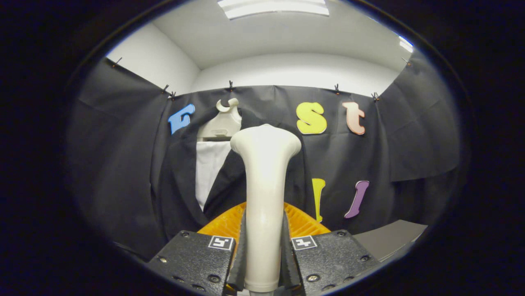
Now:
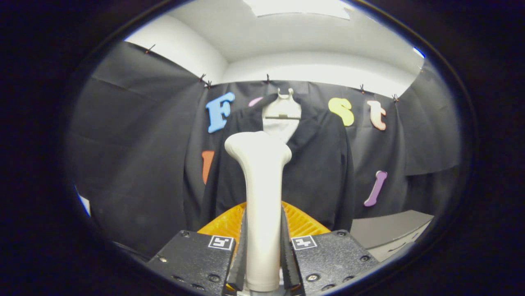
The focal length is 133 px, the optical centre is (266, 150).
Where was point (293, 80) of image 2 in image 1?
[258, 85]
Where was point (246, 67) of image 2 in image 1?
[215, 74]
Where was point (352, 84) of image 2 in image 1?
[324, 85]
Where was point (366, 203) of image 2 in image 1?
[346, 215]
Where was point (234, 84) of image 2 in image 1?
[196, 95]
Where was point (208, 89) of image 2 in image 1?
[172, 100]
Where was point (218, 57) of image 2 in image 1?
[189, 65]
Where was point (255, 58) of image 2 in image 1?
[225, 64]
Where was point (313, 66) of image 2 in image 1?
[284, 69]
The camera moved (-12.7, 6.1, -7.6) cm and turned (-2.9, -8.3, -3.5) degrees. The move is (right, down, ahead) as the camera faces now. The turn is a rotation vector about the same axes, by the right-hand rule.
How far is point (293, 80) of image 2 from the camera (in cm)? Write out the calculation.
Same point in image 1: (258, 85)
Lens distortion: too large to triangulate
Depth ≈ 94.7 cm
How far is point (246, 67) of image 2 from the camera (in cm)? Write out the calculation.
Same point in image 1: (215, 74)
Lens distortion: too large to triangulate
Depth ≈ 156.6 cm
